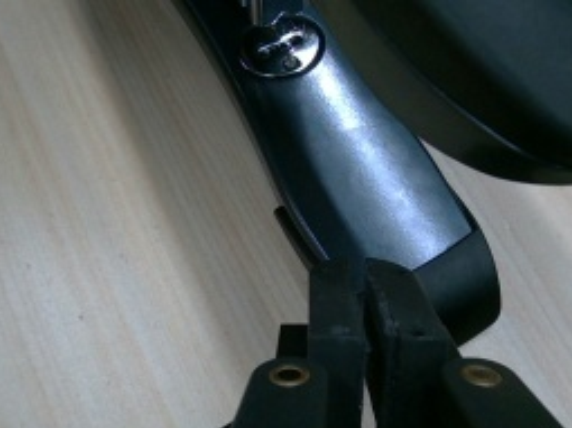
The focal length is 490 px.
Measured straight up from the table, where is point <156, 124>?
0mm
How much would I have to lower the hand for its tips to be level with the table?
37mm
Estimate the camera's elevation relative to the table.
146mm
